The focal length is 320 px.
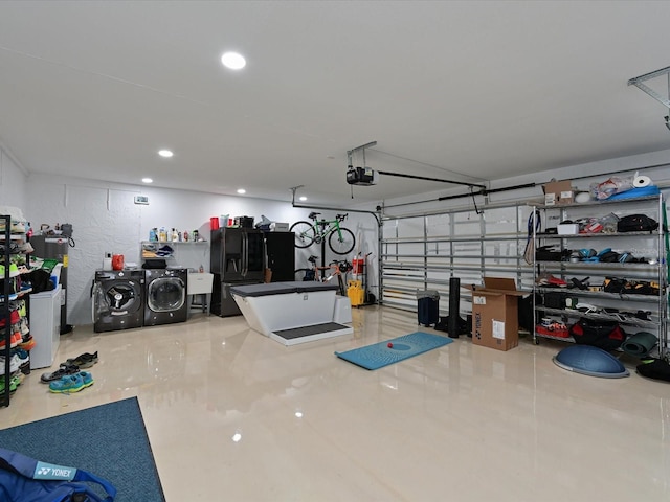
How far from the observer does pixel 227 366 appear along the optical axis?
3838 millimetres

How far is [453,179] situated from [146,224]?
6136 millimetres

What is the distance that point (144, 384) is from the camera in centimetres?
333

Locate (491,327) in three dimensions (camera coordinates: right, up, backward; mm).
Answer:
(2229, -1096, -4609)

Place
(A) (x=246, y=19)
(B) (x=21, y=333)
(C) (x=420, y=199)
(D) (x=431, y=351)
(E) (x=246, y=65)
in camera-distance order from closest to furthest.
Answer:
(A) (x=246, y=19)
(E) (x=246, y=65)
(B) (x=21, y=333)
(D) (x=431, y=351)
(C) (x=420, y=199)

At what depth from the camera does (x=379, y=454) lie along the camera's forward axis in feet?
7.20

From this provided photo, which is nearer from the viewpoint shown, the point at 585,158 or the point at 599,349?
the point at 599,349

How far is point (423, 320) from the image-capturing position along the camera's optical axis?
586 cm

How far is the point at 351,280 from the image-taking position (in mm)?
8234

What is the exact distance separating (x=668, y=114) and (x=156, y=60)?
14.9ft

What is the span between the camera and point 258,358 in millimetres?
4125

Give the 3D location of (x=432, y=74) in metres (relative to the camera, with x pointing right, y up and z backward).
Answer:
(0.74, 1.34, -2.46)

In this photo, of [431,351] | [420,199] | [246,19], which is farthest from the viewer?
[420,199]

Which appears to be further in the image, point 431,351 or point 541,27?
point 431,351

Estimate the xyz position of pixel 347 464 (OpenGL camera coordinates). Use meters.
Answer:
(0.08, -1.38, -2.08)

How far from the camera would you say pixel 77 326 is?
5801 millimetres

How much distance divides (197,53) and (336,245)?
722 centimetres

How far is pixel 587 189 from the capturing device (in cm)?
493

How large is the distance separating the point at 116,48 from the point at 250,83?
35.0 inches

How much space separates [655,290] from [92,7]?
5864mm

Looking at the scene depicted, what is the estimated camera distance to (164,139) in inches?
153

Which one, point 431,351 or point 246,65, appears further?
point 431,351

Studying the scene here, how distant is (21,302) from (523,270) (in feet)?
22.4
